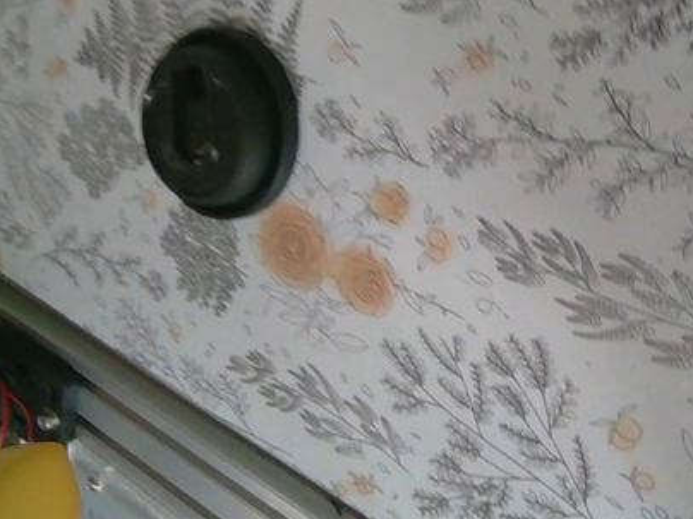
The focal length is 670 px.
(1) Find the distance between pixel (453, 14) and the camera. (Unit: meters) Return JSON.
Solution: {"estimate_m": 0.243}
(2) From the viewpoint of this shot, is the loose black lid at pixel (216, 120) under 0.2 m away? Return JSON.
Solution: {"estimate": false}
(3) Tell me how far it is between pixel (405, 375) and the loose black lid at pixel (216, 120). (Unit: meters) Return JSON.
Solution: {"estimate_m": 0.138}
